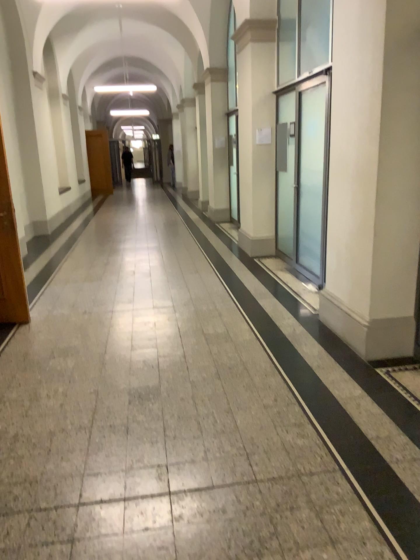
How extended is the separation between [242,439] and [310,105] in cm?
361

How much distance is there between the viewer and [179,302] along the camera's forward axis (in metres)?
4.70

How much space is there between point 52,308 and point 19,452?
234cm

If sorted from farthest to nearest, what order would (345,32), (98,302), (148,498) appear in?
(98,302)
(345,32)
(148,498)

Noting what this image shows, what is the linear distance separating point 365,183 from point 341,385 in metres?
1.37

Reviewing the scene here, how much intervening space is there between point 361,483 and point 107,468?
120 centimetres

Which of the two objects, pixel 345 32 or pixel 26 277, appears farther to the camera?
pixel 26 277

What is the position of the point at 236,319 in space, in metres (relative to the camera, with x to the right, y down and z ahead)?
(0.23, 0.37, 4.22)

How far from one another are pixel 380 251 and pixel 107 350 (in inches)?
84.6

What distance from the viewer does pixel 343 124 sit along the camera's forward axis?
3.26 meters

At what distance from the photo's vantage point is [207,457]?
2.34 metres

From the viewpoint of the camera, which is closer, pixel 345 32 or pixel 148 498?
pixel 148 498

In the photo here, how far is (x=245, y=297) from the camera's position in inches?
189

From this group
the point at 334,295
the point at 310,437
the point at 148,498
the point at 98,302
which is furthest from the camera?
the point at 98,302

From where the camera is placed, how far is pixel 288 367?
3277 millimetres

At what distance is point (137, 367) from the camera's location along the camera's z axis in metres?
3.35

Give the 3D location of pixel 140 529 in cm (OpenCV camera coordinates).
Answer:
(-29, 102, 191)

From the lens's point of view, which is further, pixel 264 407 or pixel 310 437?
pixel 264 407

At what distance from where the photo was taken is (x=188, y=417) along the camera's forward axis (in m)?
2.69

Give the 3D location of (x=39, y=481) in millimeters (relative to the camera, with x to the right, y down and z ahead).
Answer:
(-814, 963, 2227)

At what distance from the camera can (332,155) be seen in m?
3.41

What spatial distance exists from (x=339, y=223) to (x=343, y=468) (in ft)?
6.33

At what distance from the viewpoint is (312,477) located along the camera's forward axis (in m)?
2.17
